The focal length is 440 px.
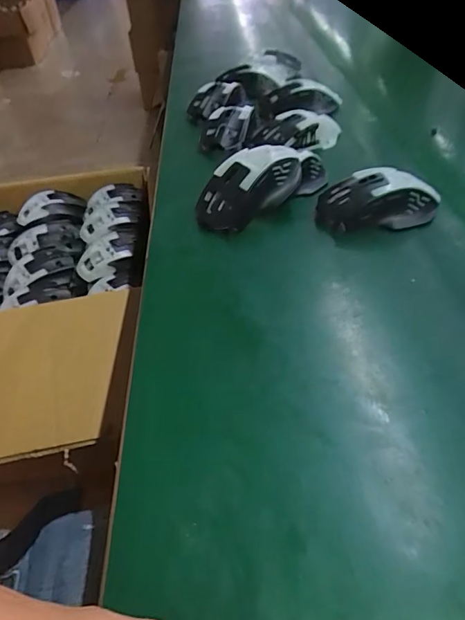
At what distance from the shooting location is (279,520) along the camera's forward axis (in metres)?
0.233

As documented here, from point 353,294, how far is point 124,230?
1.497 ft

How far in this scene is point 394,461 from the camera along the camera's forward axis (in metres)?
0.250

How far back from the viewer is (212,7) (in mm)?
1199

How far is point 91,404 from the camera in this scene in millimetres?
516

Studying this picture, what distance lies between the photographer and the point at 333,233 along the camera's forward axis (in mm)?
414

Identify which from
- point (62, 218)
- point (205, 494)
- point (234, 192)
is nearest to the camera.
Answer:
point (205, 494)

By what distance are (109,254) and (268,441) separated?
0.472 meters

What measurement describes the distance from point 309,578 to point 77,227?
658 millimetres

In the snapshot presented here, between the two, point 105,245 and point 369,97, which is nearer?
point 105,245

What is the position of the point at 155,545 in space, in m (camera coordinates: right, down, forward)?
(-0.040, 0.121, 0.227)

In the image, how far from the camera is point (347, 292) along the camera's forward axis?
1.154ft

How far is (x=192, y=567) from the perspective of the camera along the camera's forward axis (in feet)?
0.715

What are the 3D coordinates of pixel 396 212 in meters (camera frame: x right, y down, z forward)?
(0.146, -0.087, 0.392)

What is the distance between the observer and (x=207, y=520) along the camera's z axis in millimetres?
236

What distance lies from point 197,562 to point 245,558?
24 mm

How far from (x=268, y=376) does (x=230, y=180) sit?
0.204 m

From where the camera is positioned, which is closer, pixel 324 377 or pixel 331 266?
pixel 324 377

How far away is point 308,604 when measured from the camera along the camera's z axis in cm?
20.4

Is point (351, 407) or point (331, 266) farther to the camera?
point (331, 266)

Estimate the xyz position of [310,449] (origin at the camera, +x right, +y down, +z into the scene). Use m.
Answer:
(0.046, 0.082, 0.260)

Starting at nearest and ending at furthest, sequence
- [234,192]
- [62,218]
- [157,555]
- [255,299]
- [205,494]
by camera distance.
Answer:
[157,555]
[205,494]
[255,299]
[234,192]
[62,218]

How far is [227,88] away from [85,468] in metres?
0.525
